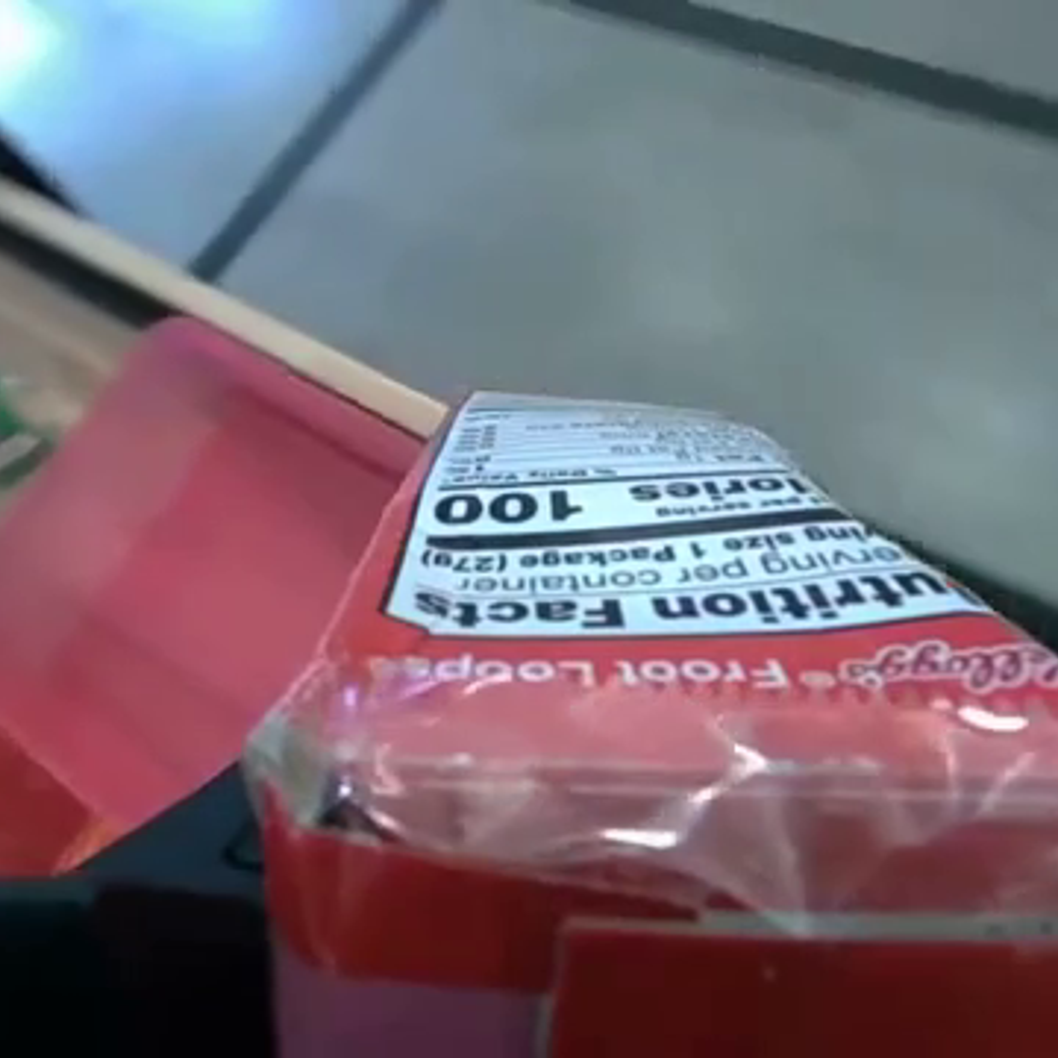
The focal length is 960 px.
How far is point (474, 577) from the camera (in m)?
0.083
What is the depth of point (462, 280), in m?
1.496
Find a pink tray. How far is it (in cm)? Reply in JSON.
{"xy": [121, 633], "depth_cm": 45.7}
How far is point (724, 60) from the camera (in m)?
1.553
